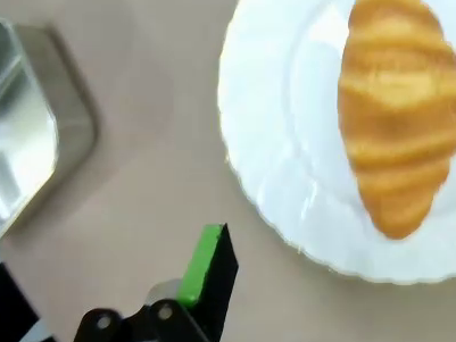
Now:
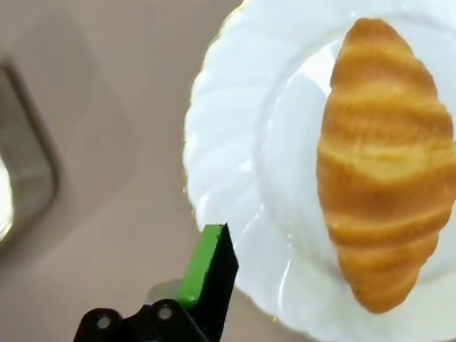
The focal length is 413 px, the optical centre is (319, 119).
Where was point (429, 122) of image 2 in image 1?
[436, 55]
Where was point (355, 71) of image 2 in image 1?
[369, 12]
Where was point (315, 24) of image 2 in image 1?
out of view
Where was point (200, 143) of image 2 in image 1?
[233, 85]
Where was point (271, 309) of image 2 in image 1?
[296, 241]
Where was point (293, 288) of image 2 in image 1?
[317, 218]
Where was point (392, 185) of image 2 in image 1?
[404, 110]
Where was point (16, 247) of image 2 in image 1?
[55, 198]
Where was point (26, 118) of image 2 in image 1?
[68, 74]
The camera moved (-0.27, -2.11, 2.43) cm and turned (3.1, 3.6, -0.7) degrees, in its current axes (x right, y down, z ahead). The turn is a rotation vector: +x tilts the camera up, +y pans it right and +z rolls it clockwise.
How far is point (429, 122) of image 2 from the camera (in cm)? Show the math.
Same point in image 1: (436, 55)
Lens distortion: small
Corrected for the turn = (436, 55) rotated by (-3.1, -3.6, 0.7) degrees = (408, 80)
Parallax in y = 80 - 122 = -42 px
Pixels from centre = 80 - 119 = -39 px
Depth = (focal length * move down - pixels from centre * move ahead) / parallax = (413 * (-2.11) - (-39) * 2.43) / (-42) = (-871.43 - (-94.77)) / (-42) = -776.66 / (-42) = 18.5 cm
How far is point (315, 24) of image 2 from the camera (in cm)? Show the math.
Same point in image 1: out of view, so can't triangulate
Estimated depth ~ 20.8 cm
